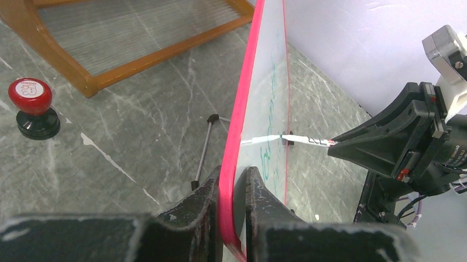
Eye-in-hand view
Compared with the fingertips, the red stamp near (33, 105) sits off to the side by 22cm to the left.
The fingertips would draw even with the red stamp near (33, 105) after a forward move of 11cm.
